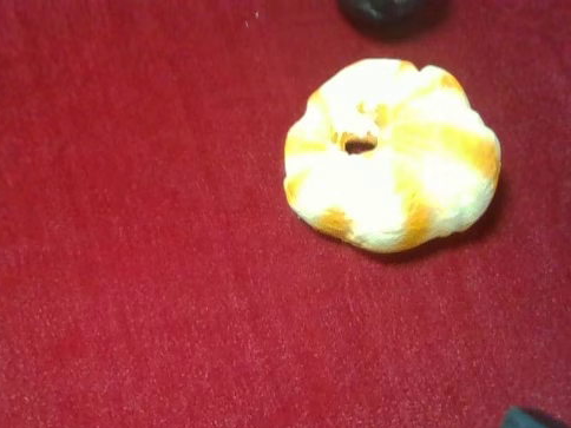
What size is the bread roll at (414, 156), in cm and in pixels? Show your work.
Physical span ≈ 10.6 cm
Edges: (284, 156), (500, 156)
Apparent span = 500 - 284 = 216 px
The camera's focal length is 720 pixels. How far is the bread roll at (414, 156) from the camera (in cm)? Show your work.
Distance = focal length * physical span / apparent span = 720 * 10.6 / 216 = 35.3 cm
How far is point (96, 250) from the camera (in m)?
0.39
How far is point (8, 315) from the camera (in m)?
0.38
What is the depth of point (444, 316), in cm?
36.7
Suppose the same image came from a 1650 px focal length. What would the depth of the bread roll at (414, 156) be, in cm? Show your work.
Distance = focal length * physical span / apparent span = 1650 * 10.6 / 216 = 81.0 cm
